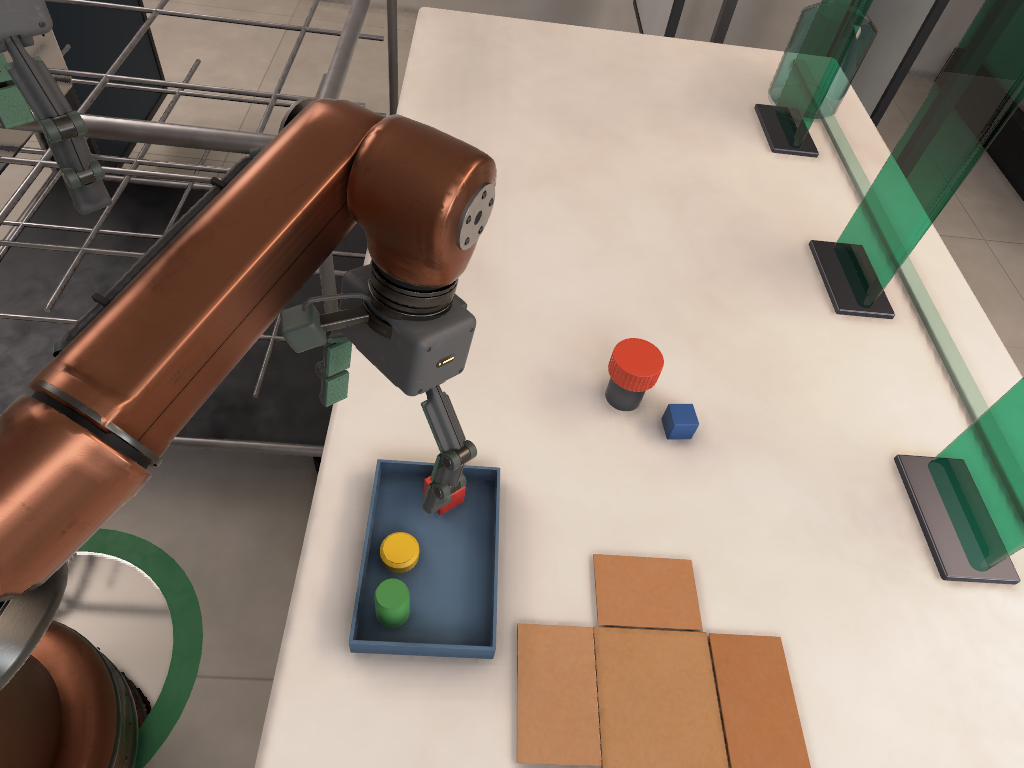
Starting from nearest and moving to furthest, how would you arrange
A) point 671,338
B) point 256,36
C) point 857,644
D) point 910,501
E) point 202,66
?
point 857,644 < point 910,501 < point 671,338 < point 202,66 < point 256,36

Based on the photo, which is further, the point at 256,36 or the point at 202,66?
the point at 256,36

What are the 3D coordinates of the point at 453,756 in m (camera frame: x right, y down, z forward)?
(-0.057, 0.363, 0.668)

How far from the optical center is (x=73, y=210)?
2051mm

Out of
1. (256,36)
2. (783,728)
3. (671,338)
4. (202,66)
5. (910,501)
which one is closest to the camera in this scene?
(783,728)

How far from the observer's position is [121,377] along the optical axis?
35.0cm

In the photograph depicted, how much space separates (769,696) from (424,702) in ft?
1.200

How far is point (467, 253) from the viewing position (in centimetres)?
46.5

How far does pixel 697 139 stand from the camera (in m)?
1.431

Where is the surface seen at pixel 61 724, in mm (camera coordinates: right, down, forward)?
(-781, 591, 1190)

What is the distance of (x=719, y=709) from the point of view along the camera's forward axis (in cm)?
72.4

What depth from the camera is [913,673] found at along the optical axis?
0.772 metres

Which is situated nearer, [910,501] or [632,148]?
[910,501]

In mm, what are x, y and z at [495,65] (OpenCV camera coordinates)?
(-37, -709, 1527)

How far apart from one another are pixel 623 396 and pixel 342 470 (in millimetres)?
383

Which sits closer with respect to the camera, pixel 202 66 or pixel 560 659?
pixel 560 659

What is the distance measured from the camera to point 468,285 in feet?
3.544

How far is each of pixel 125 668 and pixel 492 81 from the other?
1.468 m

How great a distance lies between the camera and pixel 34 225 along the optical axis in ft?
5.602

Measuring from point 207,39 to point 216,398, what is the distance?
7.157 ft

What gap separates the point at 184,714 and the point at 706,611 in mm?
1156

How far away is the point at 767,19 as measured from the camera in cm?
346.6

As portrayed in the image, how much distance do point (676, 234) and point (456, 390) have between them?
21.11 inches
